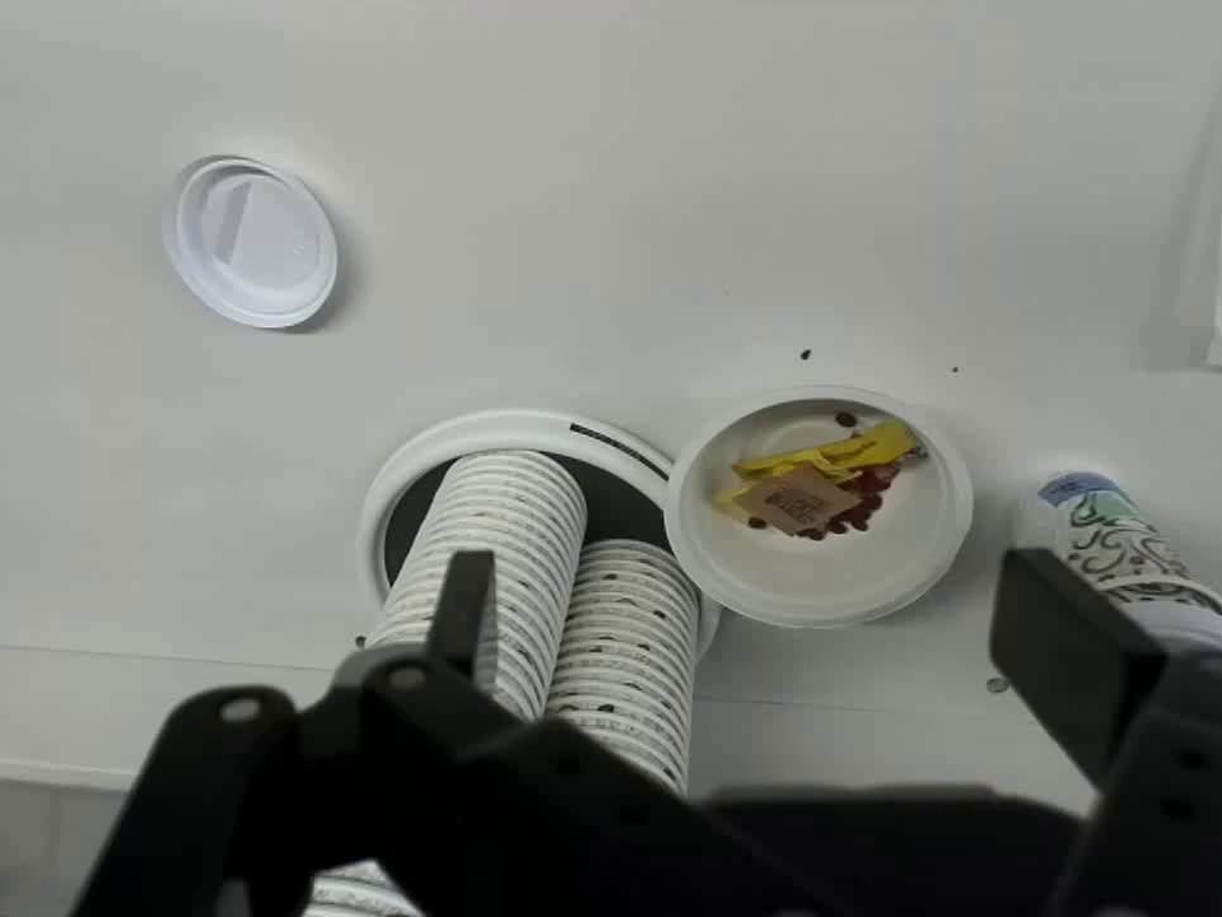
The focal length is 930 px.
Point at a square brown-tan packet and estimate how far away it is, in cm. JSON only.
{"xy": [798, 498], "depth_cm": 51.4}
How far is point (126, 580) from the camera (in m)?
0.677
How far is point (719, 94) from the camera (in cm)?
42.9
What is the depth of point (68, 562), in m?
0.677
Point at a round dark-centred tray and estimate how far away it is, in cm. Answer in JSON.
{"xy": [409, 456], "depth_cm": 54.0}
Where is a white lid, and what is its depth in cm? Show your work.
Location: (259, 242)
Edge pixels: (172, 217), (339, 273)
Apparent size = √((339 − 172)² + (273 − 217)²) = 176 px
Actual size ≈ 9.3 cm
Depth = focal length × actual size / apparent size = 930 × 9.3 / 176 = 49.1 cm
